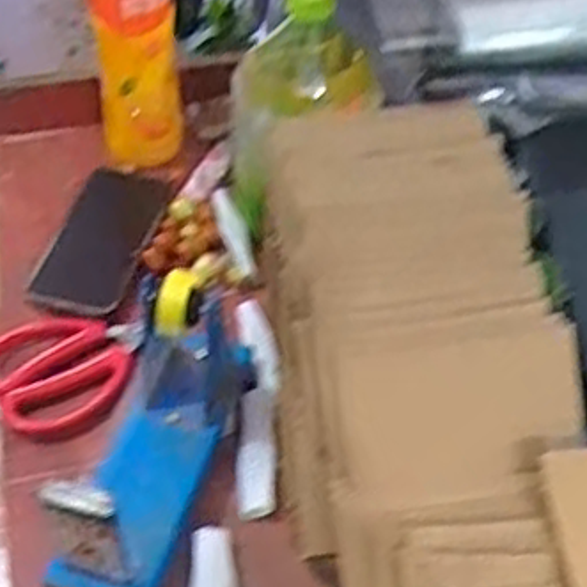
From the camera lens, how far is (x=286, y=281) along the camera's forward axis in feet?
2.153

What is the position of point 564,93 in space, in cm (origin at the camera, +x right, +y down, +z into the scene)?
(18.0, -13.3, 68.6)

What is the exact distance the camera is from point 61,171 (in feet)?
2.686

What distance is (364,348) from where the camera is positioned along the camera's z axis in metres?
0.590

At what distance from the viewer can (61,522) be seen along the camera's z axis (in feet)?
1.671

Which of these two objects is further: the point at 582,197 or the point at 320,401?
the point at 582,197

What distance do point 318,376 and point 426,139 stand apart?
165 mm

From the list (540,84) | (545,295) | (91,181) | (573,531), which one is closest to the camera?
(573,531)

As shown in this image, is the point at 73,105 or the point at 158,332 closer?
the point at 158,332

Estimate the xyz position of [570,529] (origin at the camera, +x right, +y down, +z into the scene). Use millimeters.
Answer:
(149, 128, 541)

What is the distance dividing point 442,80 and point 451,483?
0.269m

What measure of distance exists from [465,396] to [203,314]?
0.527 feet

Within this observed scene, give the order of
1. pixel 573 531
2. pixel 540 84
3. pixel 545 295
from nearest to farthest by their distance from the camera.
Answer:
pixel 573 531, pixel 545 295, pixel 540 84

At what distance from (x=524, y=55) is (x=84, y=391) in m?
0.358

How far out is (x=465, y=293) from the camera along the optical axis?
0.597 m

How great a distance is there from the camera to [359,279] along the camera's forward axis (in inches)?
23.35

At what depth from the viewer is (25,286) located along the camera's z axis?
0.737 meters

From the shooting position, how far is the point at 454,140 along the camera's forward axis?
638 mm

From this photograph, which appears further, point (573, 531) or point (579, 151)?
point (579, 151)

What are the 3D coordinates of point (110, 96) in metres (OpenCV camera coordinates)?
(-0.144, -0.154, 0.783)

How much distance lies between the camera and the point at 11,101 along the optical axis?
2.766ft

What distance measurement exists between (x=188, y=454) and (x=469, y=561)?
7.23 inches

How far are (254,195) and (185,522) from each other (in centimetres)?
25.3
